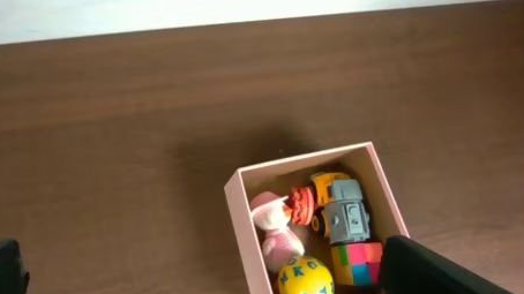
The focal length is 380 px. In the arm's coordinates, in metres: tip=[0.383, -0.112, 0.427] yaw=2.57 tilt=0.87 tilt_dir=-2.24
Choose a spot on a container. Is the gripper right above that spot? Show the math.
Container: at (248, 246)
Where the gripper would land: (165, 280)
Gap right in the image ≈ 0.100 m
Gap up in the image ≈ 0.039 m
Image right, in the arm's axes = (cos(yaw), sin(yaw)) = (cos(2.57), sin(2.57)) = (-0.841, 0.541)
Image up, in the arm's axes = (-sin(yaw), cos(yaw)) = (-0.541, -0.841)
Move = gap right × image right + gap up × image up = 0.100 × (-0.841, 0.541) + 0.039 × (-0.541, -0.841) = (-0.105, 0.021) m
Target = tip + move = (0.383, -0.112) + (-0.105, 0.021) = (0.278, -0.091) m
Distance to move = √((-0.105)² + 0.021²) = 0.107 m
Lined up (within 0.02 m)? 0.107 ≥ 0.02, so no
